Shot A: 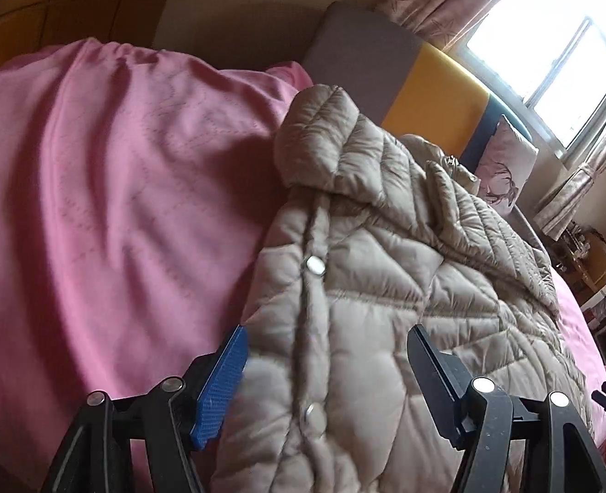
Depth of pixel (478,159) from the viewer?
approx. 100.7 cm

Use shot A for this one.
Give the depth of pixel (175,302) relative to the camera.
approx. 15.0 cm

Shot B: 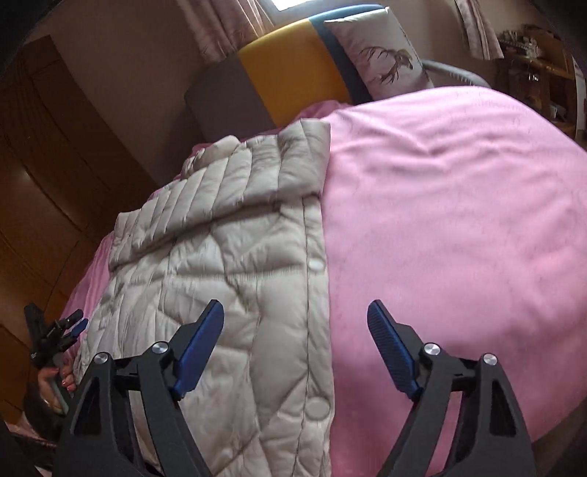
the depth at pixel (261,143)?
approx. 31.4 cm

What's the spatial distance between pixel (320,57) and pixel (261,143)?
approx. 79.6 cm

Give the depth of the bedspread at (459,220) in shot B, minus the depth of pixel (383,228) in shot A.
-6.9 cm

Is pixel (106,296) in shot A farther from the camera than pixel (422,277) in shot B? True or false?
false

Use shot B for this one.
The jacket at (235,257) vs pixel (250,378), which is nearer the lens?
pixel (250,378)

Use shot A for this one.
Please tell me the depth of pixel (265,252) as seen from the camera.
approx. 18.0 cm

